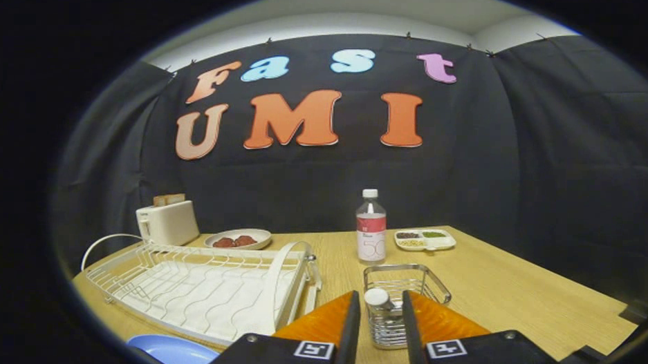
The estimated distance from pixel (188,220) to the wooden table seen at (514,297) is 84 centimetres.
The camera depth at the wooden table seen at (514,297) is 19 centimetres.
The camera is separated from the divided snack tray seen at (425,239) by 51 centimetres.
Depth-wise, pixel (425,166) exceeds pixel (456,330) by 64 centimetres.
The additional distance from the camera to pixel (195,233), beyond pixel (379,229), is 25 centimetres.
The segment joining the divided snack tray seen at (425,239) and pixel (379,229) has a length of 19 centimetres.
The camera depth at pixel (320,143) is 75 centimetres.
